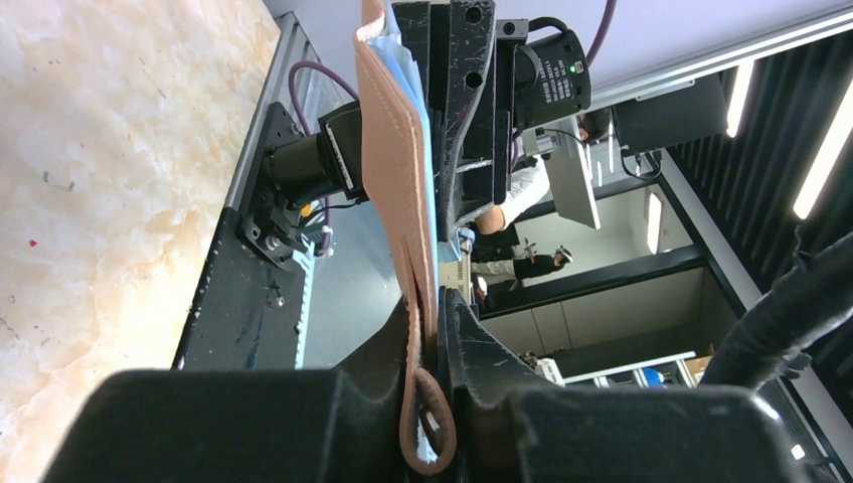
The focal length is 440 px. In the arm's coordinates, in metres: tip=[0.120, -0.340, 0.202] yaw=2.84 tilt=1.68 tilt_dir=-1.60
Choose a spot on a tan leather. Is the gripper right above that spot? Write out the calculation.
Tan leather: at (392, 131)
Spot straight below the gripper: (24, 423)
Gap right in the picture ≈ -0.060 m (measured parallel to the ground, though from here the point appears right of the landing spot)
Gap up in the picture ≈ -0.005 m (measured parallel to the ground, though from here the point appears above the landing spot)
Picture right, in the arm's axes = (cos(yaw), sin(yaw)) = (cos(2.84), sin(2.84)) = (-0.955, 0.297)
Picture up, in the arm's axes = (-sin(yaw), cos(yaw)) = (-0.297, -0.955)
Move = gap right × picture right + gap up × picture up = -0.060 × (-0.955, 0.297) + (-0.005) × (-0.297, -0.955) = (0.059, -0.013) m
New position = tip + move = (0.120, -0.340) + (0.059, -0.013) = (0.179, -0.353) m
Distance to move = √(0.059² + (-0.013)²) = 0.060 m
Lined up (within 0.02 m)? 0.060 ≥ 0.02, so no
